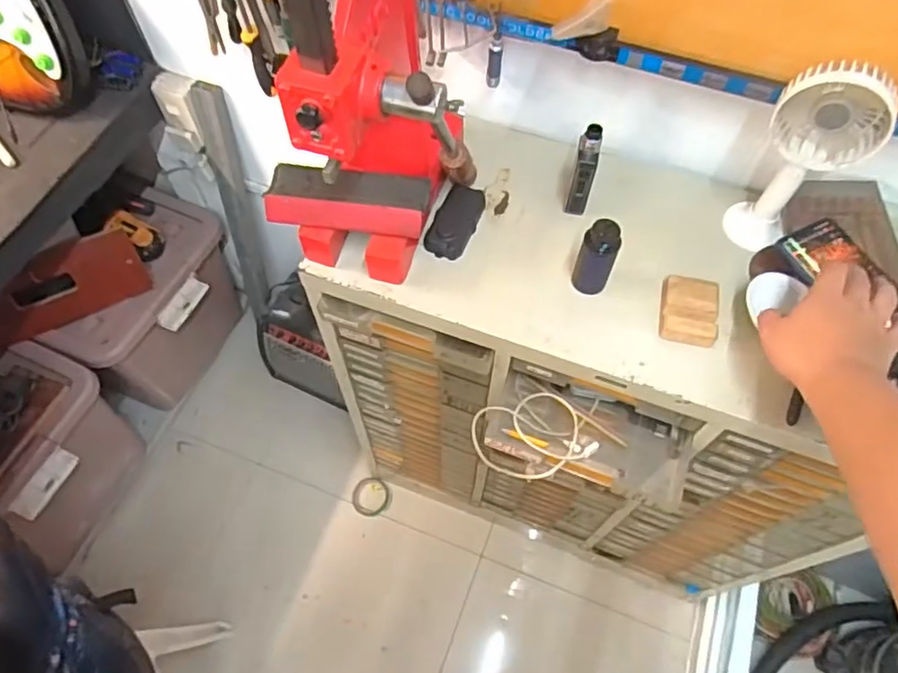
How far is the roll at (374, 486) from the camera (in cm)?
148.3
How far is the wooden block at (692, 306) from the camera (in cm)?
69.7
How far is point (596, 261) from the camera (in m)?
0.67
